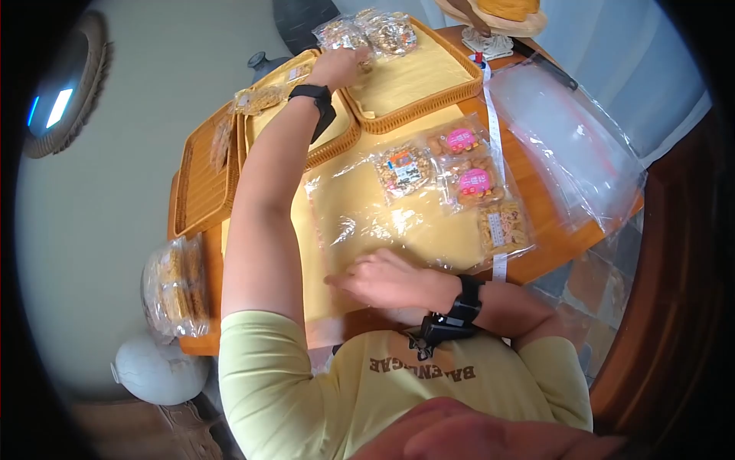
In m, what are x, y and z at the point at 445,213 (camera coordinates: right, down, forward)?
(0.103, -0.015, 0.324)

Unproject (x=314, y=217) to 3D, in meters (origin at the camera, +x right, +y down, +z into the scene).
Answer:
(-0.097, -0.011, 0.379)

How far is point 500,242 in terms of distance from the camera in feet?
0.918

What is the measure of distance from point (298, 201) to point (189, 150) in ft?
1.702

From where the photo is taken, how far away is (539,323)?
0.722 feet

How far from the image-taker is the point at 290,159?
23.0 cm

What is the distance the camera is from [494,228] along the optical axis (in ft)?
0.941

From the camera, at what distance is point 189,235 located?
42.4cm

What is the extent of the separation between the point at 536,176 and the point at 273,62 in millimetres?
1395

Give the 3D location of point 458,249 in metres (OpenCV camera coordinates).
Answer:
(0.120, 0.036, 0.314)

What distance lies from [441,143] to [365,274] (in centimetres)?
23.0

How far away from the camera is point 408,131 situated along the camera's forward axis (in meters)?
0.367

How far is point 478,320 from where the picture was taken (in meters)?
0.248

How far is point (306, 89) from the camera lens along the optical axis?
259 mm

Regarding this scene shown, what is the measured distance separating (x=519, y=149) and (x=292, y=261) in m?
0.366

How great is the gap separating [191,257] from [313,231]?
0.308m

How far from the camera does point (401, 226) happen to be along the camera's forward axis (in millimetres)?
340

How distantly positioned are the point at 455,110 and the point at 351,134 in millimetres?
190
